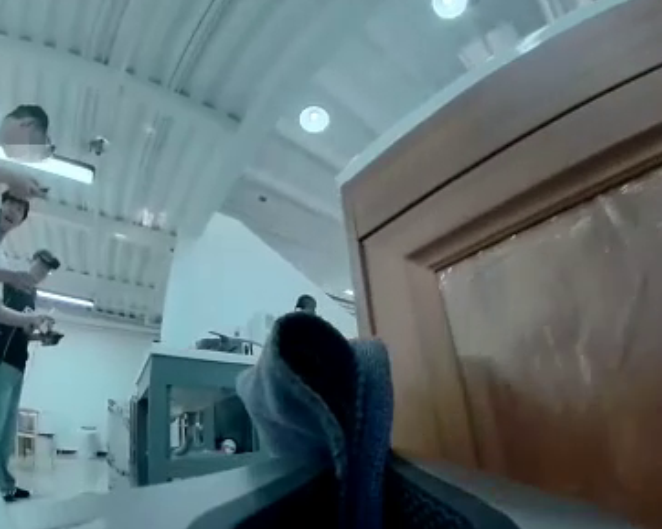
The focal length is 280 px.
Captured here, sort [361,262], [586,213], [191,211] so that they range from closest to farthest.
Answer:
[586,213], [361,262], [191,211]

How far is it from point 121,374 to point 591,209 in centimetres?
650.6

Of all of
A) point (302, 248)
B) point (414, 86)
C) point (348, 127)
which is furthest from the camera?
point (302, 248)

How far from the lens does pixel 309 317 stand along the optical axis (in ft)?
0.300

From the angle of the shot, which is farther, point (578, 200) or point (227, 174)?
point (227, 174)

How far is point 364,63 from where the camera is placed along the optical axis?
4731 mm

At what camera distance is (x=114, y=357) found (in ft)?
15.099

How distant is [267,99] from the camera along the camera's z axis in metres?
1.999

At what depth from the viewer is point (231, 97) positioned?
2.163m

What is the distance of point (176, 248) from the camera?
10.665 ft

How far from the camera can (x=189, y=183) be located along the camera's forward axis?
2.903 metres

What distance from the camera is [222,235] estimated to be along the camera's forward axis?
438.8cm

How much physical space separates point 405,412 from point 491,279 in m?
0.097

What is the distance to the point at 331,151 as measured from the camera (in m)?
6.534

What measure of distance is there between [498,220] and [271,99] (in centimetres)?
229.0

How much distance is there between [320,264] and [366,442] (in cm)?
937.3

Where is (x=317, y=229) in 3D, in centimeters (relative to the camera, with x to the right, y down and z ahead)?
(-42.6, -107.4, 862.3)

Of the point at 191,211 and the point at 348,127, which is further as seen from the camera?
the point at 348,127

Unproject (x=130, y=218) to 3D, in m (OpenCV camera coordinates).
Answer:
(-2.502, -0.645, 3.180)

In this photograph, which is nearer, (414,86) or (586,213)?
(586,213)

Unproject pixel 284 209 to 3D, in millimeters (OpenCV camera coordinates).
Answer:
(-1300, -1538, 7814)

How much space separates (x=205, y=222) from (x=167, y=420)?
2.739 meters

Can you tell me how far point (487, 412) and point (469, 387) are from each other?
18mm
